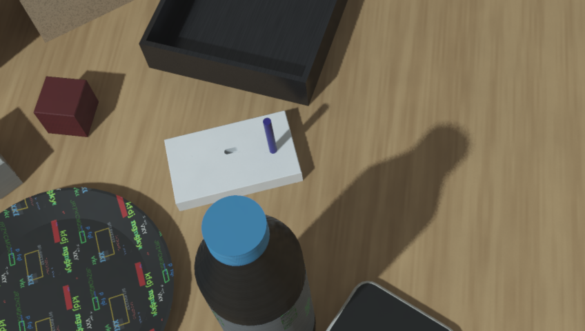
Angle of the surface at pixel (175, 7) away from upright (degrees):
1°
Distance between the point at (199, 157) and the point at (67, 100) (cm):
10 cm
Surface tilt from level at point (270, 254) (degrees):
65°
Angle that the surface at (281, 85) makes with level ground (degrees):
90°
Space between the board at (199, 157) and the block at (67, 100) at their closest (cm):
6 cm
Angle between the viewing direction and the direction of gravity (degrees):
27°
